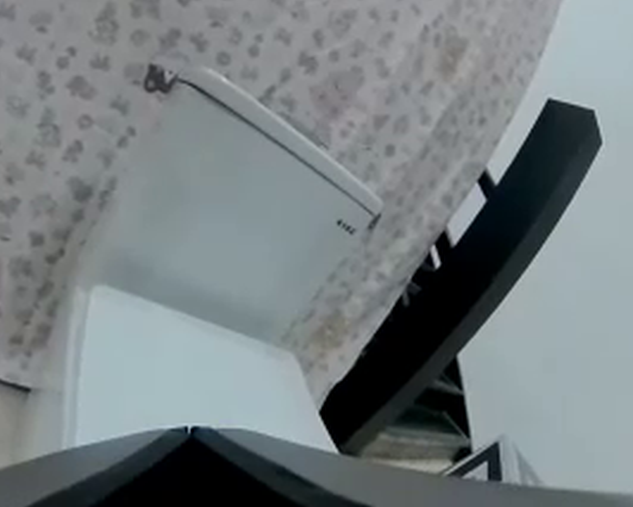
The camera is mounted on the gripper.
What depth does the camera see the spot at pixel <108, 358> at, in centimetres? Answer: 29.8 centimetres
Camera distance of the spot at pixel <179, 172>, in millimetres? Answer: 384 millimetres
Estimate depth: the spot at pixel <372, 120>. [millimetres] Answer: 777 millimetres
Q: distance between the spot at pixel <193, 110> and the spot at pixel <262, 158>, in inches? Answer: 4.1 inches
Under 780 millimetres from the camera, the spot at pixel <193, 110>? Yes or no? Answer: yes
